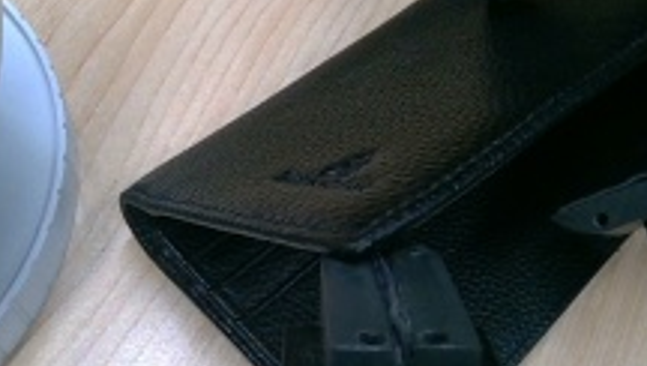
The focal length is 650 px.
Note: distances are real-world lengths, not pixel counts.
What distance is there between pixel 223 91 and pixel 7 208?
73 mm

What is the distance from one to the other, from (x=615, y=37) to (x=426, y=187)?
66mm

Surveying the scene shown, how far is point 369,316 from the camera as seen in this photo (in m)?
0.084

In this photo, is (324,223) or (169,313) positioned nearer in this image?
(324,223)

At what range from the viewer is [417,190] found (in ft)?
0.345

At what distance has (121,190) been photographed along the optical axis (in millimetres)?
179

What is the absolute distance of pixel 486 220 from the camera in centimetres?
18.6

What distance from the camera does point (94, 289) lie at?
0.163 metres

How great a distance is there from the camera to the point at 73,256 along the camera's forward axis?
0.167 meters

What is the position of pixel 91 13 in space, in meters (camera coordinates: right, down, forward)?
(-0.074, -0.053, 0.210)

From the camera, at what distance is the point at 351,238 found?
0.320ft

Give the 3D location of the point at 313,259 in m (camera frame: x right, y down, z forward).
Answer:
(-0.003, 0.020, 0.165)

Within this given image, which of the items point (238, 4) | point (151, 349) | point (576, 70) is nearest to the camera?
point (576, 70)

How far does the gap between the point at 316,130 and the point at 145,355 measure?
0.069 m

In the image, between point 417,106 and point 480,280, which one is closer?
point 417,106

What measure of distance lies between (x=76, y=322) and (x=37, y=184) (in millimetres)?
36

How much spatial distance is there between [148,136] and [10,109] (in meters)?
0.037

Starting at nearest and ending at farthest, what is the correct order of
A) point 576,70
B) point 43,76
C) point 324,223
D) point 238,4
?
point 324,223
point 576,70
point 43,76
point 238,4

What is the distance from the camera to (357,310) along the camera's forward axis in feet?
0.280

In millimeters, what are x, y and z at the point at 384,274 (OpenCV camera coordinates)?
(9, 13, 94)

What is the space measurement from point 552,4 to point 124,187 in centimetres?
12.4

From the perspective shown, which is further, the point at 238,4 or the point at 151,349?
the point at 238,4

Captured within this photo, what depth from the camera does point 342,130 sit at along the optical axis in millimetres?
148
